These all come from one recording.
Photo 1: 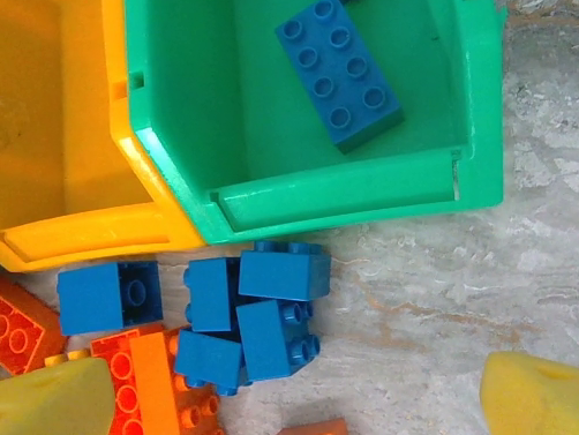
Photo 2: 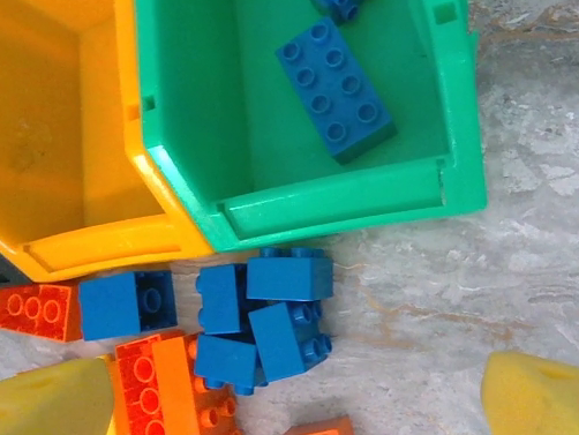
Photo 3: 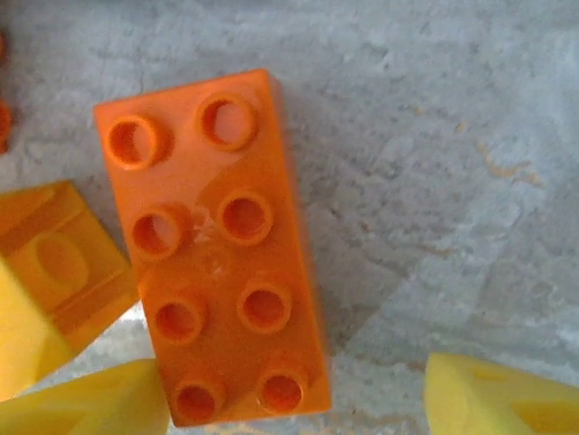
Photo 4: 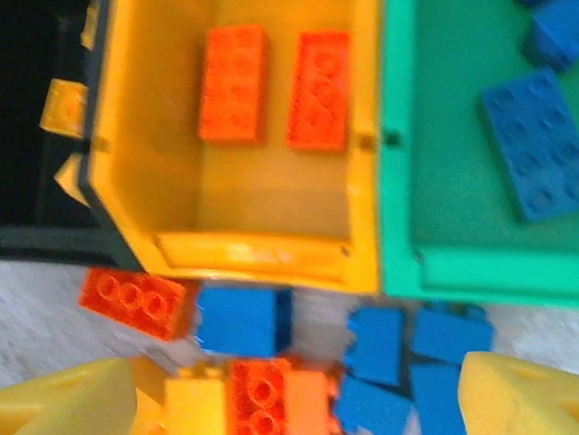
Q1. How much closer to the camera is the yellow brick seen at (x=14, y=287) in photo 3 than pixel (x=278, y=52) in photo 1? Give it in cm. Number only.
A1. 15.3

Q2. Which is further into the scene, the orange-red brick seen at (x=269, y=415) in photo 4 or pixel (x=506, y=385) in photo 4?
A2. orange-red brick seen at (x=269, y=415) in photo 4

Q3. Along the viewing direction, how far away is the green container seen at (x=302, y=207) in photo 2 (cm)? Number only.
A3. 18.9

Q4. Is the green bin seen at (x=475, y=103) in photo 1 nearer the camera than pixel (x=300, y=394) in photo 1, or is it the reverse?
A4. green bin seen at (x=475, y=103) in photo 1

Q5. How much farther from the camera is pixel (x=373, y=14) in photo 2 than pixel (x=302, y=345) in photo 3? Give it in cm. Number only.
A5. 14.2

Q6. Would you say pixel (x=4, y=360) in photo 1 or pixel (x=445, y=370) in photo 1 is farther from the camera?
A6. pixel (x=4, y=360) in photo 1

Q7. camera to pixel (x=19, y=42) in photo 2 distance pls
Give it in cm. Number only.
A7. 26.0

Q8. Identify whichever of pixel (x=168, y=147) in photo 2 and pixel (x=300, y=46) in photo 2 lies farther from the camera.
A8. pixel (x=300, y=46) in photo 2

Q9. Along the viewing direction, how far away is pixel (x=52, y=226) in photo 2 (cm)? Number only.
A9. 26.1

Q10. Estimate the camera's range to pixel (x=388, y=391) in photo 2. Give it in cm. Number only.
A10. 20.9

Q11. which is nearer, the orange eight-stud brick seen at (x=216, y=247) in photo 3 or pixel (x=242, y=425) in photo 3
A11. orange eight-stud brick seen at (x=216, y=247) in photo 3

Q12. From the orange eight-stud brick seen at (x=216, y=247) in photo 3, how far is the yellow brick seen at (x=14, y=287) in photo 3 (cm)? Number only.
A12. 3.3

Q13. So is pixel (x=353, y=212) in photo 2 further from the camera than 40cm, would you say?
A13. no

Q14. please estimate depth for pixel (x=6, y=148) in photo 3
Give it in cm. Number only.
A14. 10.1

